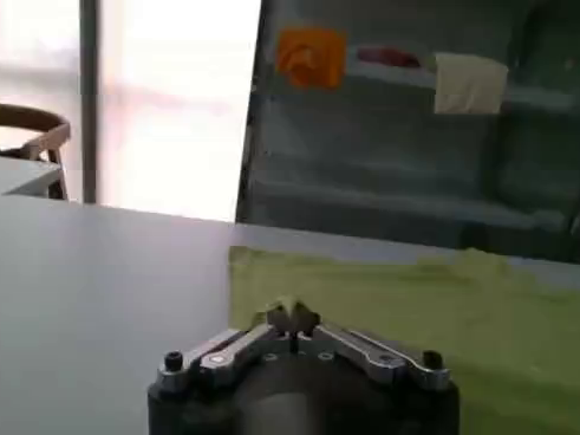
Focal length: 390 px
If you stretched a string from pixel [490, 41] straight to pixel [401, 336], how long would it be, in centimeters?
Somewhere around 145.3 centimeters.
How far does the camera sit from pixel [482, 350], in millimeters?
Its depth is about 399 millimeters.
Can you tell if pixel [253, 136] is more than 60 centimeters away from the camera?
yes
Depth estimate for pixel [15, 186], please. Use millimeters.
It's 617 millimeters away.
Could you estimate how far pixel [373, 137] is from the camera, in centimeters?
152.7 centimeters, roughly.
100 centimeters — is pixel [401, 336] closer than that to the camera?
yes
